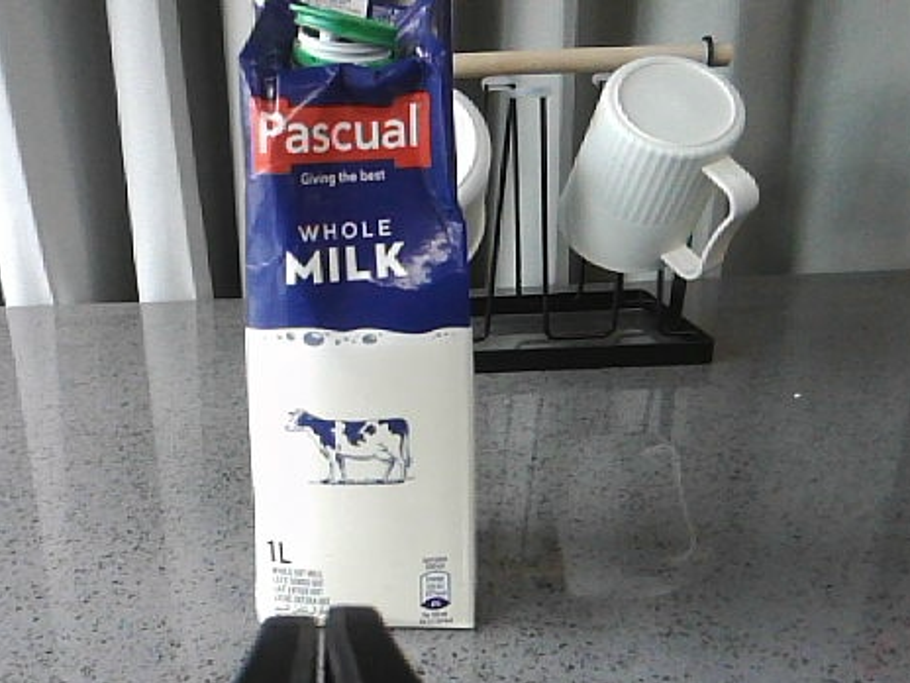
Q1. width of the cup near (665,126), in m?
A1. The cup near (665,126) is approximately 0.097 m in width.

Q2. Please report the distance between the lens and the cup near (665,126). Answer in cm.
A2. The cup near (665,126) has a depth from the camera of 51.2 cm.

